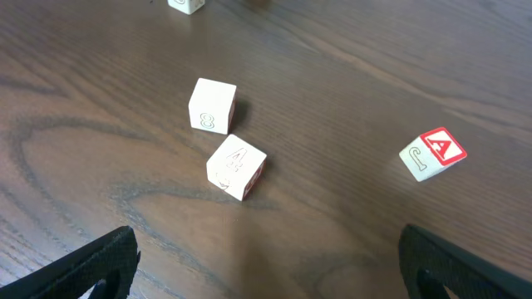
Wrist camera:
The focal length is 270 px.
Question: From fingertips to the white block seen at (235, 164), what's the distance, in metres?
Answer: 0.085

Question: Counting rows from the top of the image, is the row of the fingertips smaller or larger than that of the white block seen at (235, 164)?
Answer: larger

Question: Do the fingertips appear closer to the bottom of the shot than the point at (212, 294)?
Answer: no

